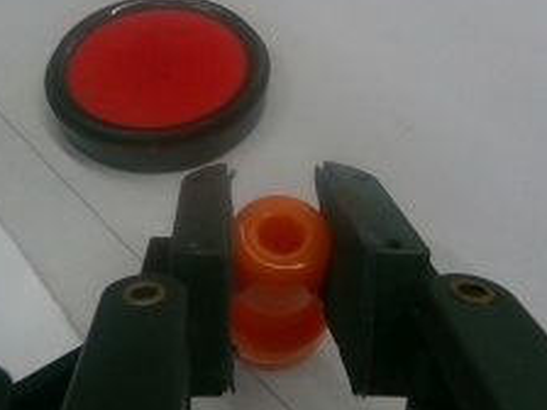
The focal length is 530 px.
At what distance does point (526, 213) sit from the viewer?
15.0 cm

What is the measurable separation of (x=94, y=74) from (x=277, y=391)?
0.344ft

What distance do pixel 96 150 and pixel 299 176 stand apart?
0.191 ft

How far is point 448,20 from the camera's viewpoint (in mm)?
197

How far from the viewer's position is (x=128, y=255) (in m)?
0.137

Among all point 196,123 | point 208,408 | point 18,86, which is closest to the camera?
point 208,408

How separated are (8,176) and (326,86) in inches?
4.05

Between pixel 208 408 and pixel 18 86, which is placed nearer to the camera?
pixel 208 408

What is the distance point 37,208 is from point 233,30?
0.082 m

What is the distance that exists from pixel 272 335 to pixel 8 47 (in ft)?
0.489

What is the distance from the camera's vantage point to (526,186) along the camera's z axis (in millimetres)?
155

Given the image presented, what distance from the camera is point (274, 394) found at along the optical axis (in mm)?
120

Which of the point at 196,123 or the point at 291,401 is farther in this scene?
the point at 196,123

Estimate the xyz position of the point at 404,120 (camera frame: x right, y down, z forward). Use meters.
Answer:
(0.040, -0.026, 0.168)

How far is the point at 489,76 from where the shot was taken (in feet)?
0.593

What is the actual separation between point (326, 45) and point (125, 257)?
0.103 m

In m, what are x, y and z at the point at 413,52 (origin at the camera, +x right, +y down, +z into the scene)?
(0.048, -0.053, 0.186)

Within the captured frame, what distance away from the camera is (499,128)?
0.550ft

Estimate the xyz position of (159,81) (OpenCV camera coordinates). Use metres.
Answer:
(-0.034, -0.037, 0.156)

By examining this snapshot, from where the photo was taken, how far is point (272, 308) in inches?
3.72

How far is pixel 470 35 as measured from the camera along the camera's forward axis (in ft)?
0.634

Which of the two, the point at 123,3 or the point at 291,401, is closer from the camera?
the point at 291,401

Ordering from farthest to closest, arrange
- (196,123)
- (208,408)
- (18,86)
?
(18,86) > (196,123) > (208,408)
